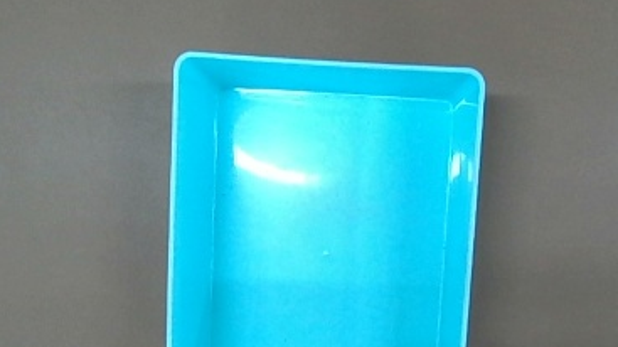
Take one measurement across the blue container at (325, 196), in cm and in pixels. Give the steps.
Actual size: about 24.5 cm
Edge pixels: (170, 251), (471, 266)
Size in the image = sqrt((471 - 170)^2 + (266 - 251)^2) = 301 px
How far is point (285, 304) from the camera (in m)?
0.623
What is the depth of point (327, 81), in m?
0.556
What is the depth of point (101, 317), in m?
0.621
